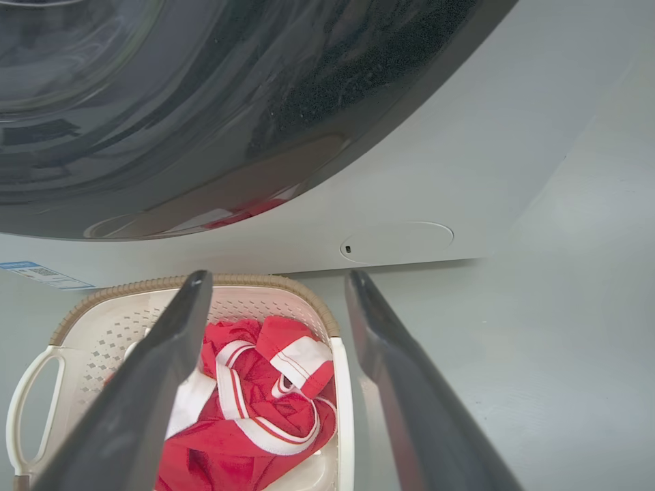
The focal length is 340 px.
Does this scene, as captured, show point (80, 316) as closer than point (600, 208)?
Yes

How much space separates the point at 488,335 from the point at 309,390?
0.217 m

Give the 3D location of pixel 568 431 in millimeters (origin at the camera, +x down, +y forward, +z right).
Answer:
(175, 322, 227)

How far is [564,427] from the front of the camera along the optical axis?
0.324 metres

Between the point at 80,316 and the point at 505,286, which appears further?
the point at 505,286

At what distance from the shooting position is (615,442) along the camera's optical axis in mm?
311

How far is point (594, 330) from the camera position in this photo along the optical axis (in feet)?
1.176

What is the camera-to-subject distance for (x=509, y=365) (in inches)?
14.10

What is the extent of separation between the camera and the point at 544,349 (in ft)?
1.178

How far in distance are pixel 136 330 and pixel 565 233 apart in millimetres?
495

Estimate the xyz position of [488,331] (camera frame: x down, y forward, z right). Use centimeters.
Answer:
(9.3, 37.7, 17.2)

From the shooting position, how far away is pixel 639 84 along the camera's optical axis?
47.8 cm

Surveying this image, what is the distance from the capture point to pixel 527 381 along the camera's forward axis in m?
0.348

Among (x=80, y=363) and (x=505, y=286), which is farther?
(x=505, y=286)

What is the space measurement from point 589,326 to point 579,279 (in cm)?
5.1

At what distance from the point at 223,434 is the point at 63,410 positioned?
0.164 m

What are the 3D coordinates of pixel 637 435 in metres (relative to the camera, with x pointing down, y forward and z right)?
(0.172, 0.310, 0.281)

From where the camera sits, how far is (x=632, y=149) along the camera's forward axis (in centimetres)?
44.0

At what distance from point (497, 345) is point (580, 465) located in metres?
0.124

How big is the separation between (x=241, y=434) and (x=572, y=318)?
0.349 m

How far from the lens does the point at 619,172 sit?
1.413 feet
